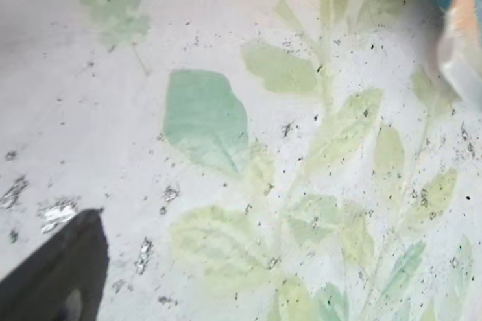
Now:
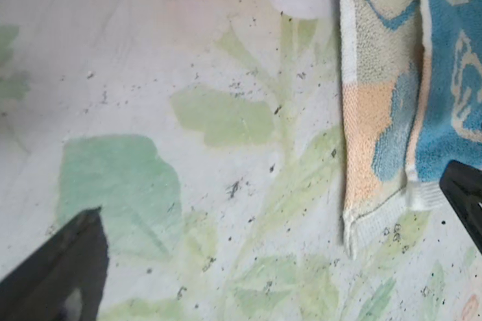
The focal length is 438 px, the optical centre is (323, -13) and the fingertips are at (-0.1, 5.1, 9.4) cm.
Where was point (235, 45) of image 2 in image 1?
[287, 12]
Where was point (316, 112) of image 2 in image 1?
[349, 75]
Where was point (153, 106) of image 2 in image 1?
[228, 52]
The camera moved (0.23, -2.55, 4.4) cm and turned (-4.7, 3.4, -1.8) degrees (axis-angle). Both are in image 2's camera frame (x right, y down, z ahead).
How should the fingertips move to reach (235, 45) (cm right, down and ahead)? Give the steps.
Match in image 1: (287, 12)
Lens distortion: small
Corrected for the turn = (287, 12) rotated by (4.7, -3.4, 1.8) degrees = (261, -25)
Shift in y = -25 - 45 = -70 px
Pixels from centre = -25 - (-13) = -12 px
Depth = (focal length * move down - pixels from centre * move ahead) / shift = (438 * (-2.55) - (-12) * 4.4) / (-70) = (-1116.9 - (-52.8)) / (-70) = -1064.1 / (-70) = 15.2 cm
Right of the camera = (x - centre x) * depth / focal length = (235 - 323) * 15.2 / 438 = -3.1 cm
Down from the camera = (y - centre y) * depth / focal length = (45 - (-13)) * 15.2 / 438 = 2.0 cm
Offset = (right, down, depth) - fingertips = (-3.1, 2.0, 15.2) - (-0.1, 5.1, 9.4) = (-3.0, -3.1, 5.8) cm
Between the fingers? no
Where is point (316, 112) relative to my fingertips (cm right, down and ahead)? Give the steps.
Match in image 1: (349, 75)
Lens distortion: small
Corrected for the turn = (349, 75) rotated by (4.7, -3.4, 1.8) degrees = (321, 38)
Shift in y = 38 - 112 = -74 px
Pixels from centre = 38 - (-13) = 51 px
Depth = (focal length * move down - pixels from centre * move ahead) / shift = (438 * (-2.55) - 51 * 4.4) / (-74) = (-1116.9 - 224.4) / (-74) = -1341.3 / (-74) = 18.1 cm
Right of the camera ≈ -0.3 cm
Down from the camera ≈ 4.8 cm
Offset = (right, down, depth) - fingertips = (-0.3, 4.8, 18.1) - (-0.1, 5.1, 9.4) = (-0.2, -0.3, 8.7) cm
Between the fingers? no
